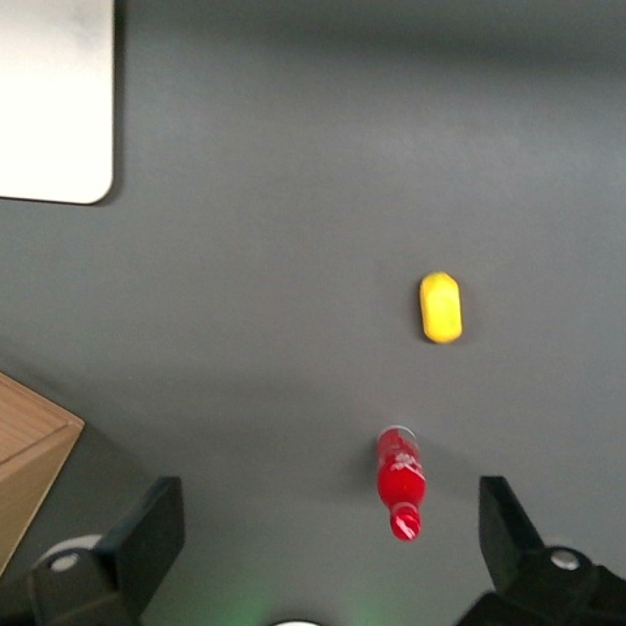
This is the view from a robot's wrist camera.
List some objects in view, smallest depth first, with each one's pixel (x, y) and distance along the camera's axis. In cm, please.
- red bottle: [401, 480]; 51.5 cm
- yellow block: [440, 301]; 57.3 cm

